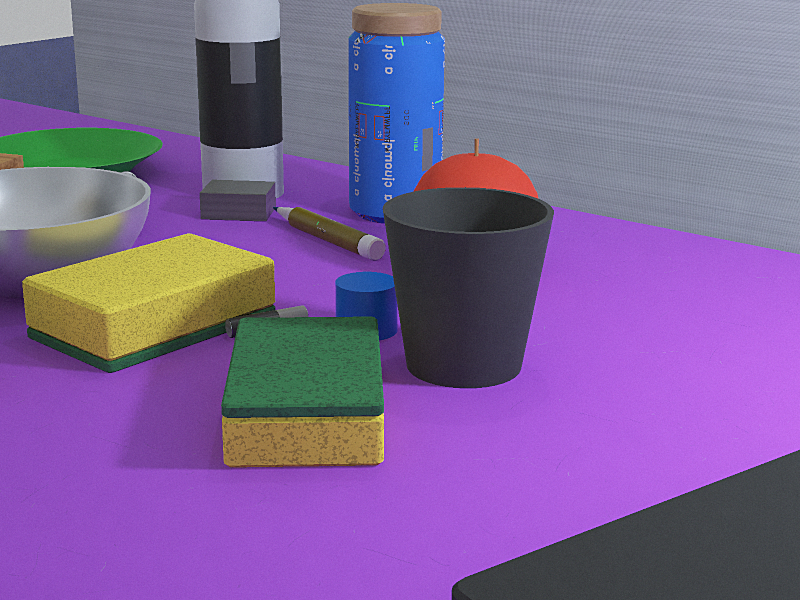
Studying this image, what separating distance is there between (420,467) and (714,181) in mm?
643

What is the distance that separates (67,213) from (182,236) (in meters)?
0.113

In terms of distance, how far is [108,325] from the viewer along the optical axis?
24.09 inches

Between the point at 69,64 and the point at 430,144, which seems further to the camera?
the point at 69,64

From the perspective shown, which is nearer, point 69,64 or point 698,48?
point 698,48

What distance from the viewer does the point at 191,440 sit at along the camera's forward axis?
0.552 meters

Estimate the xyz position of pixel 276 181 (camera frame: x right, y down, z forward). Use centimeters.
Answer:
(-9.0, -8.6, 92.4)

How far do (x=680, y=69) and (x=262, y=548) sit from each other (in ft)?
2.422

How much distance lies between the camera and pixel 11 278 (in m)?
0.689

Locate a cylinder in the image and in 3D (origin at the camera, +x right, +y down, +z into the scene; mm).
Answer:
(368, 299), at (-16, 0, 655)

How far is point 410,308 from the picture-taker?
601 millimetres

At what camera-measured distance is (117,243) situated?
2.331 ft

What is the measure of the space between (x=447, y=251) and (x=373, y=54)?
290 mm

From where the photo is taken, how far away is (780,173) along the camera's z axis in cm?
105.3

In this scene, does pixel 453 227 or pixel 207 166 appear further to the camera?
pixel 207 166

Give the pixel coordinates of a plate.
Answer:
[82, 148]

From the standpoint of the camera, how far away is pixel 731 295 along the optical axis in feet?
2.413

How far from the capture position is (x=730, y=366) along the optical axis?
0.635m

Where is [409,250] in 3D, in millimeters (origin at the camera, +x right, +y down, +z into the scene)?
(4, -23, 585)
